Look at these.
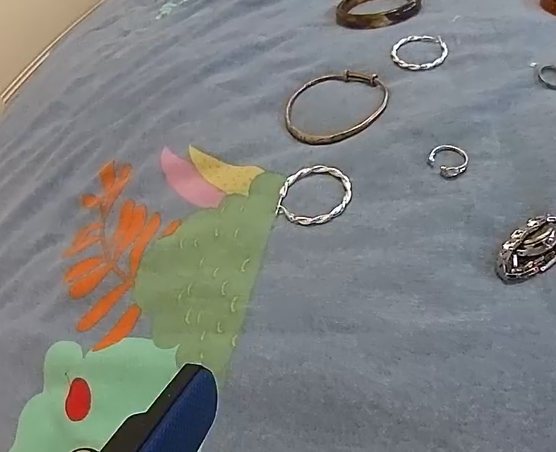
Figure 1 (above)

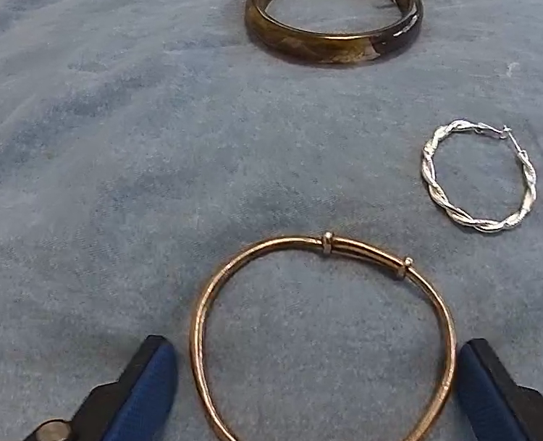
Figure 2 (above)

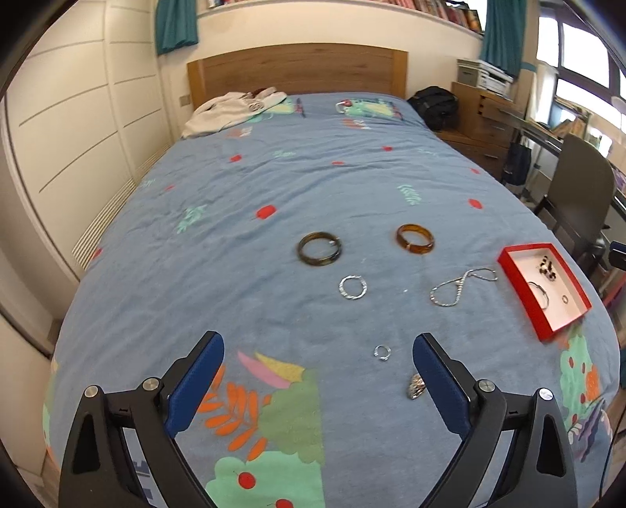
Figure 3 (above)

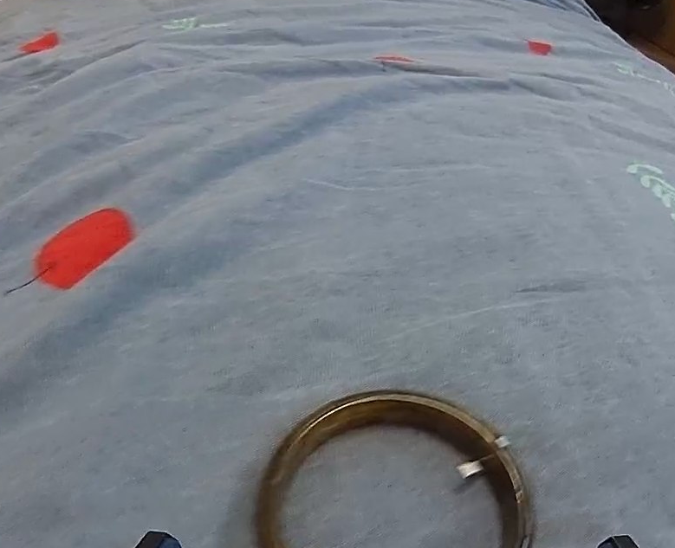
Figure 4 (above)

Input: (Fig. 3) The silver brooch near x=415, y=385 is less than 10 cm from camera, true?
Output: no
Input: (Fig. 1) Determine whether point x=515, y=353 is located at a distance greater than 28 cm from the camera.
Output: no
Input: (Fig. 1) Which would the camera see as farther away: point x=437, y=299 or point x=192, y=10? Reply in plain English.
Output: Farther: point x=192, y=10
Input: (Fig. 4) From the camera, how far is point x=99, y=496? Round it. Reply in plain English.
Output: The camera is 13 cm from point x=99, y=496.
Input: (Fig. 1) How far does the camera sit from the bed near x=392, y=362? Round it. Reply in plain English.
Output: It's roughly 16 cm from the lens.
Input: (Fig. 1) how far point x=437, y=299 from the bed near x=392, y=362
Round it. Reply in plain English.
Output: Around 3 cm, point to point.
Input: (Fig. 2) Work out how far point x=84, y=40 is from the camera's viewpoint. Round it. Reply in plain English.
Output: Looks like 17 cm.
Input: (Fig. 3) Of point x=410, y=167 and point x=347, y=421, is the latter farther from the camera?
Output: no
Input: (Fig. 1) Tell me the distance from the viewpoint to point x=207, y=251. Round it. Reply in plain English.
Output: Maybe 23 cm.
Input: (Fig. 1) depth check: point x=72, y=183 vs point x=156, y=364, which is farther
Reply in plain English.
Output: Point x=72, y=183 lies farther out.
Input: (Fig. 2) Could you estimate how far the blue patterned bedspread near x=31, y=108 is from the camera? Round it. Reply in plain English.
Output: 15 cm.
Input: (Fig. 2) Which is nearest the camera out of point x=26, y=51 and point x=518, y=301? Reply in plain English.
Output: The nearer one is point x=518, y=301.
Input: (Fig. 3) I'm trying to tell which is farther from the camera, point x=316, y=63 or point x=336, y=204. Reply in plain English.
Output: Point x=316, y=63 sits farther back.
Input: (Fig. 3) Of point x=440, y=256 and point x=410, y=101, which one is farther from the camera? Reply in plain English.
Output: Point x=410, y=101 is the farther one.
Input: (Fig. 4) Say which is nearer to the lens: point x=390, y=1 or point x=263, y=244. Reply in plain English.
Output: Point x=263, y=244 is closer.
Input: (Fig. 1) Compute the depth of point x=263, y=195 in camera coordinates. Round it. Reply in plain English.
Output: About 24 cm.
